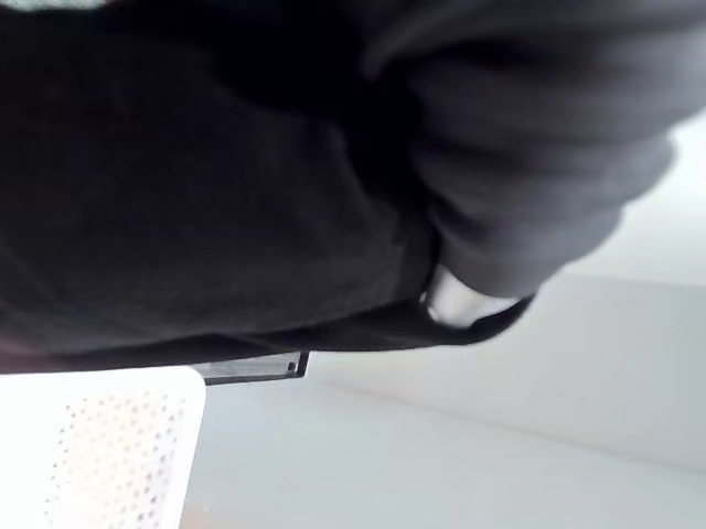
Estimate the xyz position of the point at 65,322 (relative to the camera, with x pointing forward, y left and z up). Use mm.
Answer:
(64, 56, -9)

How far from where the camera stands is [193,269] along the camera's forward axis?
6.3 centimetres

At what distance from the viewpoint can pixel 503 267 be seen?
73mm

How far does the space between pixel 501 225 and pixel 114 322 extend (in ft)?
0.257

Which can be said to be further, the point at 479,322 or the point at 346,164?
the point at 479,322

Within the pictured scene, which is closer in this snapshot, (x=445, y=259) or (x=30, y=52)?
(x=30, y=52)

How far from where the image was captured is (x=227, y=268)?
64 millimetres

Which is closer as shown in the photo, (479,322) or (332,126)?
(332,126)

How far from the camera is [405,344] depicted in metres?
0.101

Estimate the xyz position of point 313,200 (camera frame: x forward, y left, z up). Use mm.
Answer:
(63, 9, 14)

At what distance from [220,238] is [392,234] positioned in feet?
0.111

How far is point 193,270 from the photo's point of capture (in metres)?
0.063

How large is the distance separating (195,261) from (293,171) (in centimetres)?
2.5

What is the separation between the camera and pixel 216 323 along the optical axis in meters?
0.073

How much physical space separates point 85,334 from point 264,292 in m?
0.036

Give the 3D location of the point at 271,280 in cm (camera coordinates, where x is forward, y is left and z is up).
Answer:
(6.8, 1.9, -0.1)

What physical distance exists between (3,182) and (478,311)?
0.096m

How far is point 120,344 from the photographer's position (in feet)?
0.243

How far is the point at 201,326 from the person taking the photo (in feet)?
0.237

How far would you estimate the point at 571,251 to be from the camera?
2.82 inches

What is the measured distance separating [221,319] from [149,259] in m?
0.019
